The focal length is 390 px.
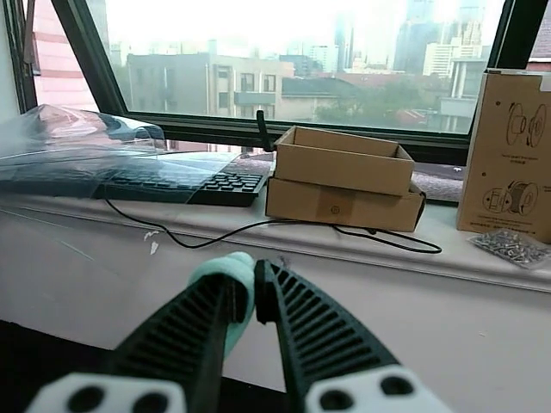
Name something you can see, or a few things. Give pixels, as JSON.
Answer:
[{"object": "keyboard", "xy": [198, 183]}]

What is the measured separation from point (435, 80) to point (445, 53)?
0.148ft

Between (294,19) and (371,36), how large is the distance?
14.2 centimetres

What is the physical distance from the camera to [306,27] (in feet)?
2.33

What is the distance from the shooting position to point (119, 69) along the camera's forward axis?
831 mm

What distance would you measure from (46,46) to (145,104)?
0.26 meters

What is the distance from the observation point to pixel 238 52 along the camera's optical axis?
758 mm

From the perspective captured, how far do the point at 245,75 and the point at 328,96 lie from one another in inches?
6.63

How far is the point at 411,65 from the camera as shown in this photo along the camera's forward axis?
0.69 meters

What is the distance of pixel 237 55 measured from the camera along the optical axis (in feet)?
2.50

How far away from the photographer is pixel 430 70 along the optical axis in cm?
68.5

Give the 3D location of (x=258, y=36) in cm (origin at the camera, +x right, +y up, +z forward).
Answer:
(-2.7, 30.6, 73.7)

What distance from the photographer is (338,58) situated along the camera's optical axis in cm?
71.8

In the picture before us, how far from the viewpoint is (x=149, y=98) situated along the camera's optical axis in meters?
0.84

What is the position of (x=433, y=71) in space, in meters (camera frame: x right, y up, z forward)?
(0.279, 0.222, 0.684)
